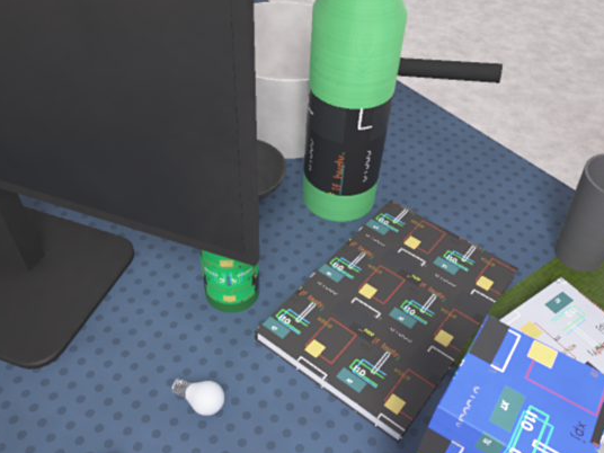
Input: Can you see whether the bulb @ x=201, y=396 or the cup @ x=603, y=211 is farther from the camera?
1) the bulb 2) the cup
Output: 2
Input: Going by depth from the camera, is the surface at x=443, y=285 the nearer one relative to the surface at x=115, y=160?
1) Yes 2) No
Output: 2
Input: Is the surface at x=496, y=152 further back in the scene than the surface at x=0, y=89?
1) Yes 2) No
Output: 1
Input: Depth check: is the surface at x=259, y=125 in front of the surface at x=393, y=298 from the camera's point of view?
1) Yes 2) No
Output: 2
